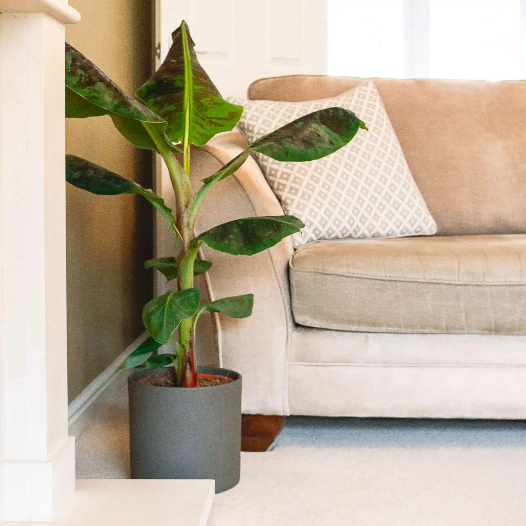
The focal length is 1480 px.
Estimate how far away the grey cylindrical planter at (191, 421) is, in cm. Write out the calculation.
Opposite edges: (216, 367), (216, 492)
Physical size ≈ 27.3 cm
Size in the image = 492 − 367 = 125 px
Distance from the camera = focal length × physical size ÷ size in the image = 1480 × 27.3 ÷ 125 = 323.2 cm
